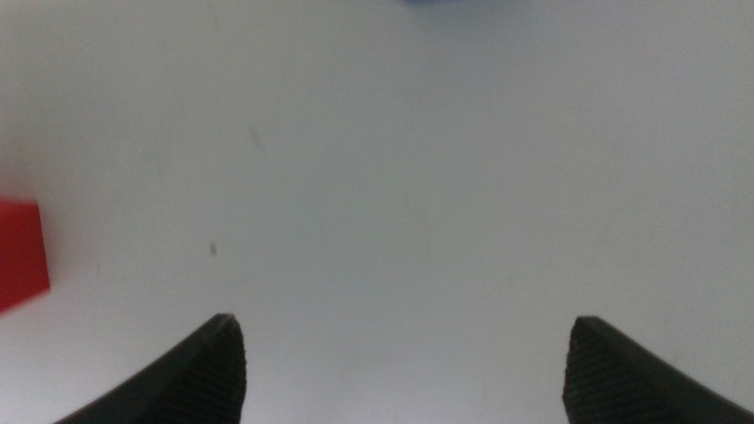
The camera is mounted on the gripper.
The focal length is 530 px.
Could you work out how far sideways the hand has to go to line up with the red cube at pixel [25, 278] in centimetres? left 19.3 centimeters
How far in front of the tool tip does the red cube at pixel [25, 278] sit along the gripper's pointing direction, ignoring sideways offset in centimetres? 15.2 centimeters
